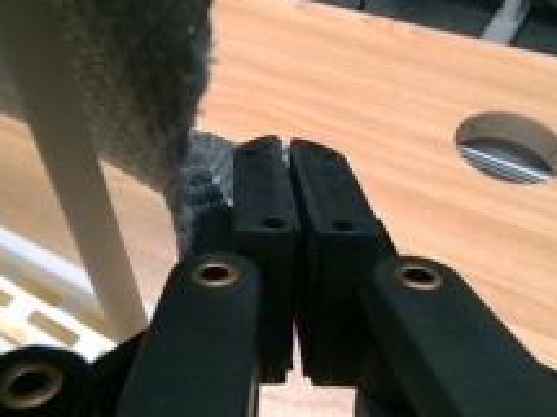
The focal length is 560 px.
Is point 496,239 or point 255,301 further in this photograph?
point 496,239

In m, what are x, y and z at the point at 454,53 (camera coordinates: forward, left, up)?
(0.317, -0.098, 0.087)

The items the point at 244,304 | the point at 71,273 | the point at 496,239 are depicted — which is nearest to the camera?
the point at 244,304

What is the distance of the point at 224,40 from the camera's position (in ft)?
1.077

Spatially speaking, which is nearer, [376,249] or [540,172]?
[376,249]

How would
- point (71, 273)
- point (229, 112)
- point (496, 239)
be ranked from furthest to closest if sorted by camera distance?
point (229, 112) > point (496, 239) > point (71, 273)

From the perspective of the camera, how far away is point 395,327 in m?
0.067

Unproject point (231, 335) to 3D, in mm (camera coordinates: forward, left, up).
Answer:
(63, 5, -14)

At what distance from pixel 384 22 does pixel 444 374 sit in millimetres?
315

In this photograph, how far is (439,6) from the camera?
151.9 centimetres

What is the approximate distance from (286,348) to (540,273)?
6.59 inches

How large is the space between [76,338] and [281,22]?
0.230 meters

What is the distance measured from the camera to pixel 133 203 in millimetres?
245

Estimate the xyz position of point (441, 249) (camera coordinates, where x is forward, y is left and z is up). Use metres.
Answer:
(0.228, -0.064, -0.016)

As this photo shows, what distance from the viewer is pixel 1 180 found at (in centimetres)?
25.4

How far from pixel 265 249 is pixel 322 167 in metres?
0.025

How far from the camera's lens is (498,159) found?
0.262 m

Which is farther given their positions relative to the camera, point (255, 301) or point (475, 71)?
point (475, 71)

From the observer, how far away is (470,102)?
0.289 metres

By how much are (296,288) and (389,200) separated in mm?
165

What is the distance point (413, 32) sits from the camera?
0.331 meters

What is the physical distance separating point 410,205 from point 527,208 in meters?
0.048

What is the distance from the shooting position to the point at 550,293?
21.5 centimetres
